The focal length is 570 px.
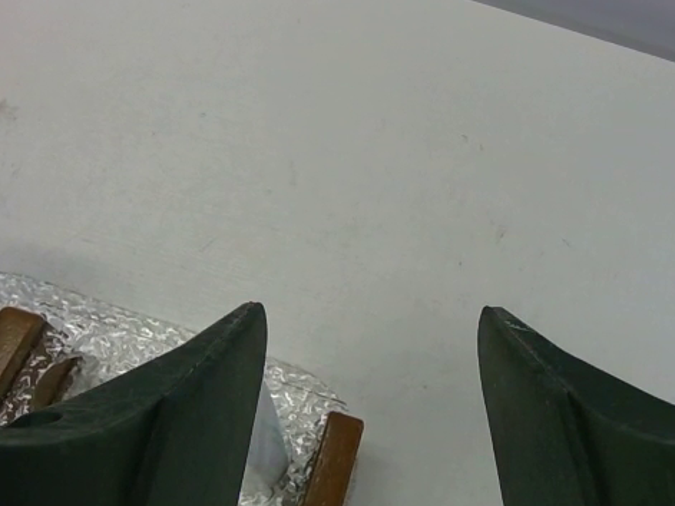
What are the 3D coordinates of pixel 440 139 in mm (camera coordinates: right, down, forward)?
(86, -94, 463)

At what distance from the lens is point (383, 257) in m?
0.413

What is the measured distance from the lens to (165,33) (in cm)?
47.7

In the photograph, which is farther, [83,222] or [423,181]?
[423,181]

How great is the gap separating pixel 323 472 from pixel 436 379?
13.2cm

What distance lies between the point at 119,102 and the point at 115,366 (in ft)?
0.678

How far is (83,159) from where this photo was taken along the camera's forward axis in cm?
42.0

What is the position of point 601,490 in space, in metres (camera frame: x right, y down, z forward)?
(0.033, 0.030, 0.067)

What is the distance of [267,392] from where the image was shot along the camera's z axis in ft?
1.168

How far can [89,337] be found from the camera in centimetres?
36.5

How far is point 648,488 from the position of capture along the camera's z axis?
55 mm

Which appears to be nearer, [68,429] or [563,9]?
[68,429]

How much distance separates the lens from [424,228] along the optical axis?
1.400 feet

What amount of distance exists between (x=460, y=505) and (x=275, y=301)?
17.7 centimetres

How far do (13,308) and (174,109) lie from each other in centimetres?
21.1

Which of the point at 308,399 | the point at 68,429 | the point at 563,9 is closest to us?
the point at 68,429

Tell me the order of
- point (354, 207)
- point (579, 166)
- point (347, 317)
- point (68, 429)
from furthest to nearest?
point (579, 166)
point (354, 207)
point (347, 317)
point (68, 429)

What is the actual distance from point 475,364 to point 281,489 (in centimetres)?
15.1

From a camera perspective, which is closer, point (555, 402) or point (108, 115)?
point (555, 402)

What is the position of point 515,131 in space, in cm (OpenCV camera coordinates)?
(15.4, -10.5, 47.6)

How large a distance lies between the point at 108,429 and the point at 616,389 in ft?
0.240

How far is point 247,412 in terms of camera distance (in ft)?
0.431

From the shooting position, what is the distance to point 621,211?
0.453m
